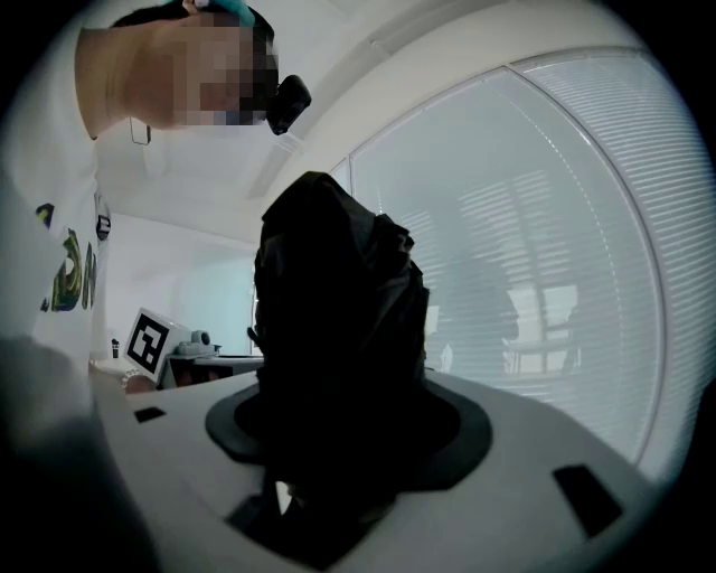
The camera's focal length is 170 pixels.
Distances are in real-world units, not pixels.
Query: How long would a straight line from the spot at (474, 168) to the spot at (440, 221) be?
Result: 0.25m
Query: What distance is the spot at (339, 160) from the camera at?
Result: 1.10m
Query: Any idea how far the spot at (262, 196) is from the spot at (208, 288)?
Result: 1.72m
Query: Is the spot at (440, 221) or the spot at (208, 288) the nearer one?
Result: the spot at (440, 221)
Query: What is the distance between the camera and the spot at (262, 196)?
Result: 2.47m
